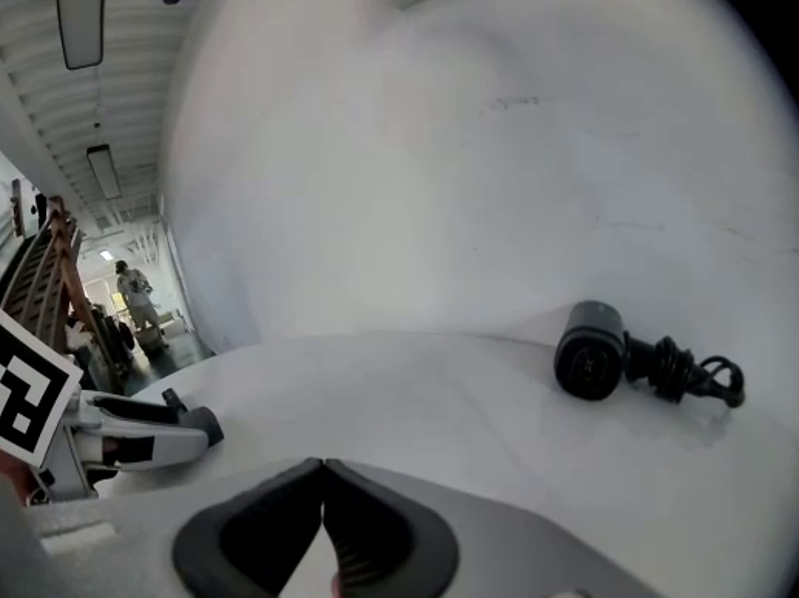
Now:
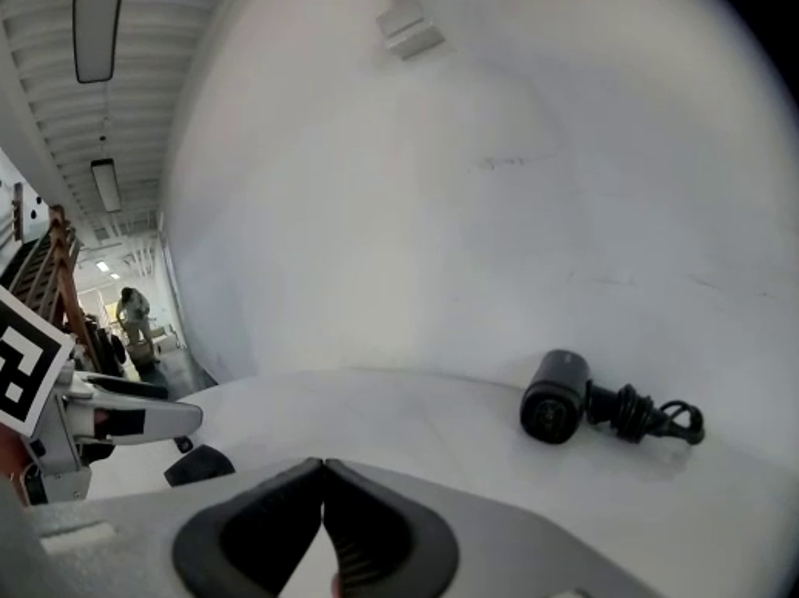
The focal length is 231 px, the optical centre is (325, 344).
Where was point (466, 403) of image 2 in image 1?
[491, 361]
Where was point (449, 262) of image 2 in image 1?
[466, 210]
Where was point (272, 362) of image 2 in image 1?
[279, 337]
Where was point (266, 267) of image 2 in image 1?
[269, 236]
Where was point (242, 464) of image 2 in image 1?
[244, 432]
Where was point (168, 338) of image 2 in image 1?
[176, 322]
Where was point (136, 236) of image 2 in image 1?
[138, 222]
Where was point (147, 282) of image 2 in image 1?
[152, 269]
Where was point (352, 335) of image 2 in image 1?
[362, 299]
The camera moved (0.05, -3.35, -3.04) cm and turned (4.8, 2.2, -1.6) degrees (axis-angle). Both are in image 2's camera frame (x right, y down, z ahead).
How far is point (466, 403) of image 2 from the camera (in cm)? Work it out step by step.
Same point in image 1: (491, 361)
Lens distortion: too large to triangulate
Depth by eye ≈ 29.0 cm
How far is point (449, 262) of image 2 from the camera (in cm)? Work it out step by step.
Same point in image 1: (466, 210)
Lens distortion: too large to triangulate
Depth by eye ≈ 31.9 cm
